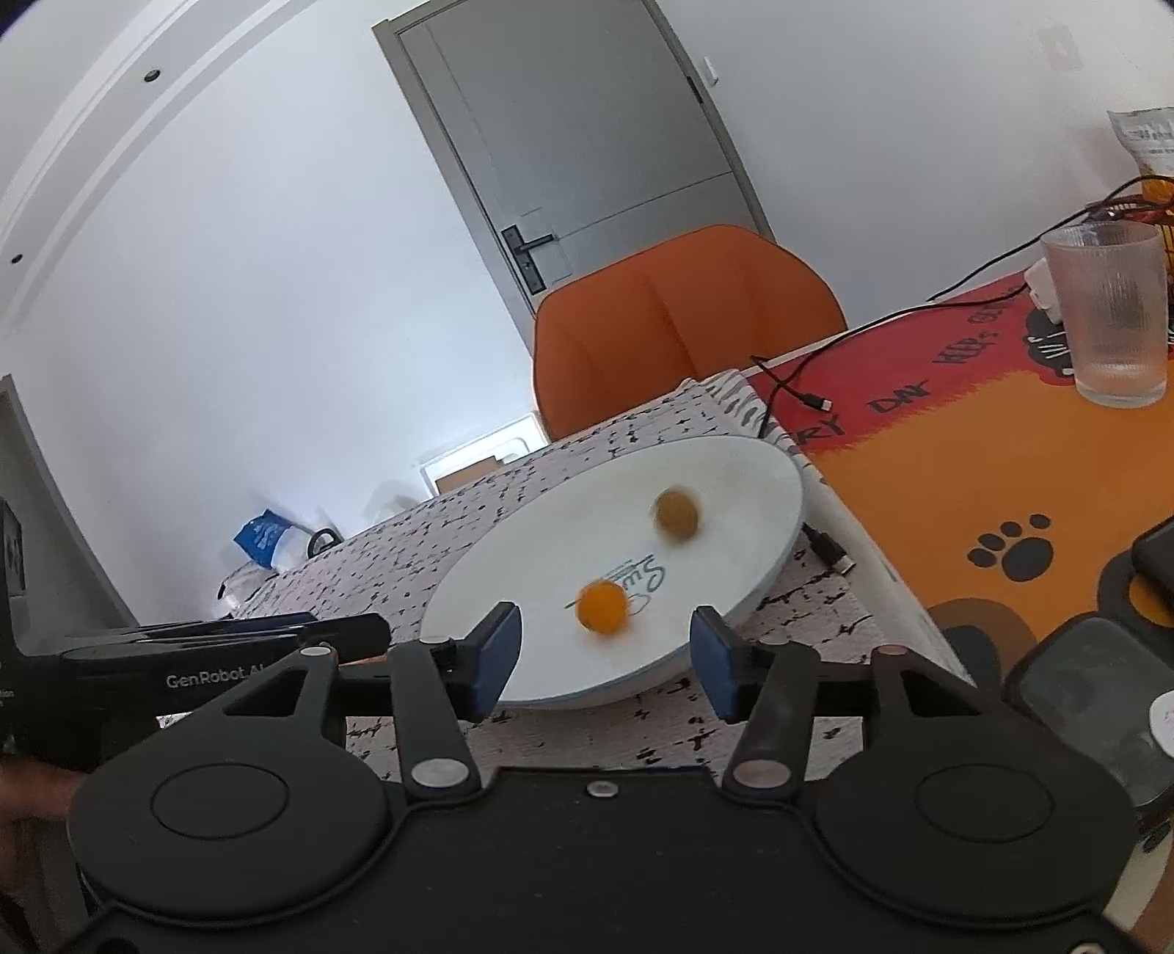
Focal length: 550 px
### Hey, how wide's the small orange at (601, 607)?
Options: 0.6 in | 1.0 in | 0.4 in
1.0 in

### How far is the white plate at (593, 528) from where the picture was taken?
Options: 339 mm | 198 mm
339 mm

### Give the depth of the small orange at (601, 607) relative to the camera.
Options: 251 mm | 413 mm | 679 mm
251 mm

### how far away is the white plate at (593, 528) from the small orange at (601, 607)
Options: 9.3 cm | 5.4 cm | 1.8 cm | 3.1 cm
9.3 cm

